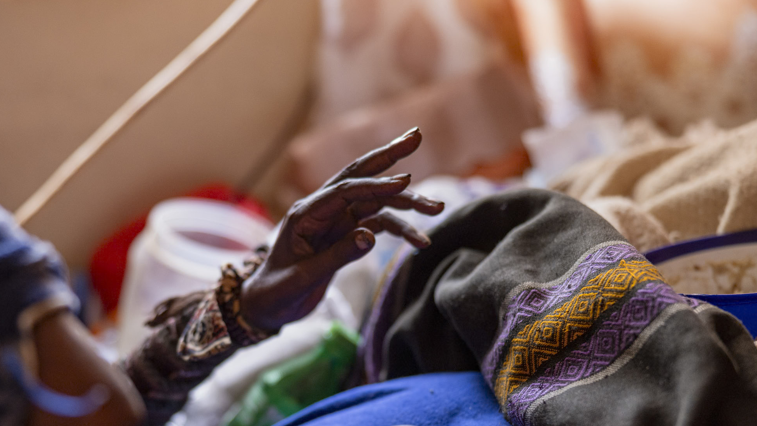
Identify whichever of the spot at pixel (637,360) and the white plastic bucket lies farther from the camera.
The white plastic bucket.
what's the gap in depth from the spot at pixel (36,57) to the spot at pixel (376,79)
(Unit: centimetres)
24.5 centimeters.
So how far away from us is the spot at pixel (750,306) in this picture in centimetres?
68.7 centimeters.
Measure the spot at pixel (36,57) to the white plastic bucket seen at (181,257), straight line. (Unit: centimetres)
34.9 centimeters.
